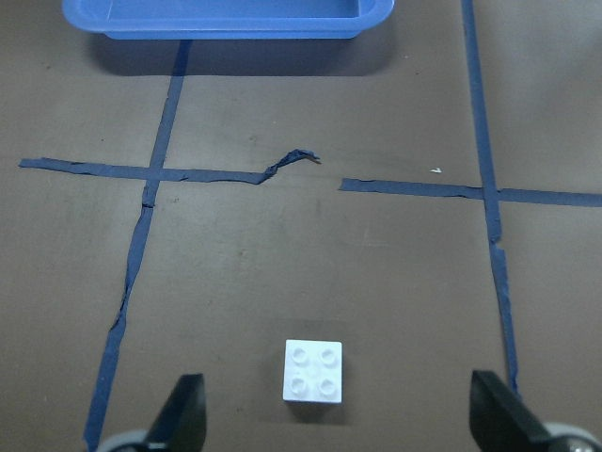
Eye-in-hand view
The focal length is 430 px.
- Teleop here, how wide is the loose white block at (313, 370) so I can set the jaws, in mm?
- About 32 mm, judging by the image.
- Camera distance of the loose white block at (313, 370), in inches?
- Approximately 9.4 in.
